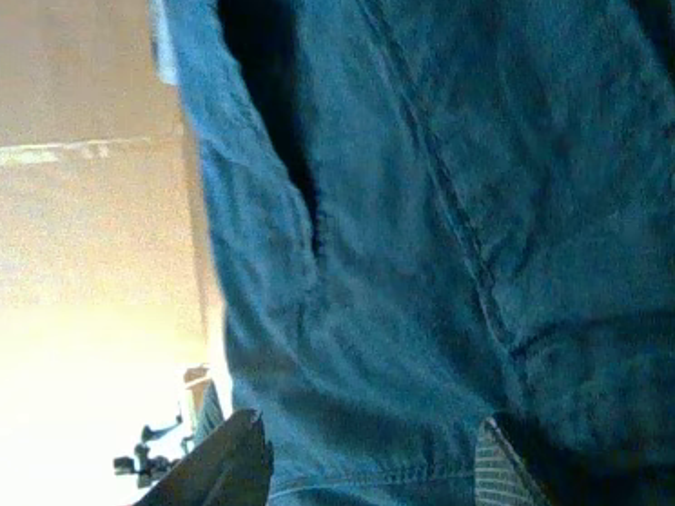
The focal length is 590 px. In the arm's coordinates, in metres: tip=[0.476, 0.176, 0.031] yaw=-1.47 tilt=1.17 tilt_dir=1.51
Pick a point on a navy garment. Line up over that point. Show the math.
Navy garment: at (516, 242)
Where the gripper would land: (494, 407)
Gap right in the picture ≈ -0.001 m
Gap up in the picture ≈ 0.029 m
Picture right, in the arm's axes = (cos(yaw), sin(yaw)) = (cos(-1.47), sin(-1.47)) = (0.101, -0.995)
Picture up, in the arm's axes = (-sin(yaw), cos(yaw)) = (0.995, 0.101)
Move = gap right * picture right + gap up * picture up = -0.001 * (0.101, -0.995) + 0.029 * (0.995, 0.101) = (0.029, 0.004) m
Goal = tip + move = (0.476, 0.176) + (0.029, 0.004) = (0.505, 0.180) m
Distance to move = sqrt(0.029^2 + 0.004^2) = 0.029 m
Lined up already (within 0.02 m)? 0.029 >= 0.02, so no
